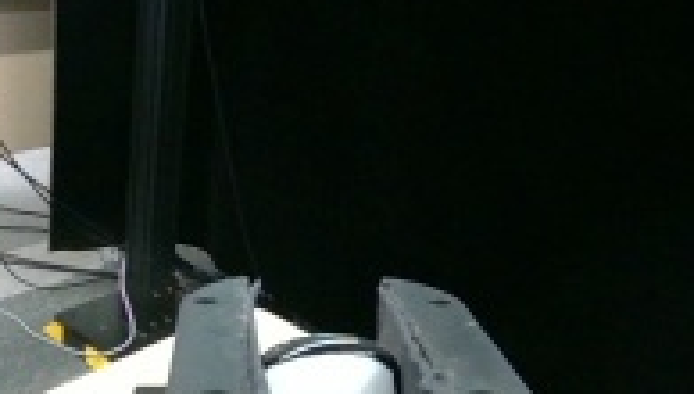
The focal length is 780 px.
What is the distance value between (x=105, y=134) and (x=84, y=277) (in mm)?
519

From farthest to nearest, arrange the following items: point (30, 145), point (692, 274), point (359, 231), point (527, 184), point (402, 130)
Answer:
point (30, 145) > point (359, 231) > point (402, 130) > point (527, 184) > point (692, 274)

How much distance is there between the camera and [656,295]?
1100 millimetres

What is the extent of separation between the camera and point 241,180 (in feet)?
5.041

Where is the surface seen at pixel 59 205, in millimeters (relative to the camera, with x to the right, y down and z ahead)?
(-609, 17, 1589)

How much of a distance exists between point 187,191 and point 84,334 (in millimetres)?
401

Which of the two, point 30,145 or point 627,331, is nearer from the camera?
point 627,331

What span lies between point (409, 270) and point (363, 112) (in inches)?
10.91

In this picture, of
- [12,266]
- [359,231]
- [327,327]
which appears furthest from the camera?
[12,266]

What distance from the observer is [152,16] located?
4.721 ft

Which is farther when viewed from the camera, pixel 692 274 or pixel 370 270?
pixel 370 270

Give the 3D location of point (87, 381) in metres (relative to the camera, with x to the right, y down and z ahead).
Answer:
(-0.188, 0.133, 0.533)

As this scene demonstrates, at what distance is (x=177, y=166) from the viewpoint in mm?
1570

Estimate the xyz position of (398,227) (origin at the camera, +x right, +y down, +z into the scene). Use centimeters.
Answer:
(8.4, 5.4, 134.1)

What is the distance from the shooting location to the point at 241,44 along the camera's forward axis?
1.443m

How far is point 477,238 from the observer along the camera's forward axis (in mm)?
1252

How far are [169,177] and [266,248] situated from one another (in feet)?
0.809

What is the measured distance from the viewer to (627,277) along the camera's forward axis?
1119 mm

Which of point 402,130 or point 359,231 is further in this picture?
point 359,231

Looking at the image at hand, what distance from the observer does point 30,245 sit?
6.569ft

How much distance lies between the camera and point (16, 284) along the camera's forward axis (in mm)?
1824

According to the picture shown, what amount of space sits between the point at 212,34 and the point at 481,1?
539mm

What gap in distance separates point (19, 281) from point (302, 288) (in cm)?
79.2
